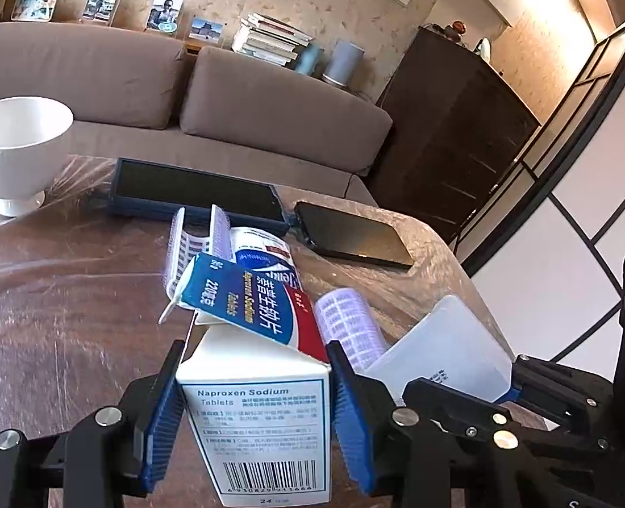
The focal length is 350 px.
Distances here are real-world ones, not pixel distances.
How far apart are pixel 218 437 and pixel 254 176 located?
1.16 meters

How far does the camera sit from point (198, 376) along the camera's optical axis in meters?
0.09

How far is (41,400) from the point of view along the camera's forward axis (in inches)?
4.72

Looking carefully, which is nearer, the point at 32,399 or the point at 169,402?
the point at 169,402

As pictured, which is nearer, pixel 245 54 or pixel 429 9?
pixel 245 54

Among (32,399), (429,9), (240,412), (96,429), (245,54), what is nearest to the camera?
(96,429)

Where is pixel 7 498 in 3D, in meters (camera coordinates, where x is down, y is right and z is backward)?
(0.045, -0.053, -0.032)

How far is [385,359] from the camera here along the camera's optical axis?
15.4cm

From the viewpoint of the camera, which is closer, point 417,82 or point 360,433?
point 360,433

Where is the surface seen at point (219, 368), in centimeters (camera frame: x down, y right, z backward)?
(3.1, -2.5, -8.9)

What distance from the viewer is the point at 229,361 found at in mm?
91

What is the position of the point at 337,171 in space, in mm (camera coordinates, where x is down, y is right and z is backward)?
(-369, 119, -1535)

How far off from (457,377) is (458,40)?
1.83 metres

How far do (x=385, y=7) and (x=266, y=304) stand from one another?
175.9cm

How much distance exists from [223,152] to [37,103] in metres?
1.07

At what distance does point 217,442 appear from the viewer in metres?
0.10

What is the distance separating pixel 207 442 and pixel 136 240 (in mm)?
172

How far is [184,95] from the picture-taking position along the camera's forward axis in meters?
1.14

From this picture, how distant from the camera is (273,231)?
0.960 feet

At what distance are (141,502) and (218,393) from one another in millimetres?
94

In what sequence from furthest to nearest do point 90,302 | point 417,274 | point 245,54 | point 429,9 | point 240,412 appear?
point 429,9 > point 245,54 > point 417,274 > point 90,302 > point 240,412

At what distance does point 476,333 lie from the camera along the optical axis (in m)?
0.14

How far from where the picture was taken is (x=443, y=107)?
4.553 ft
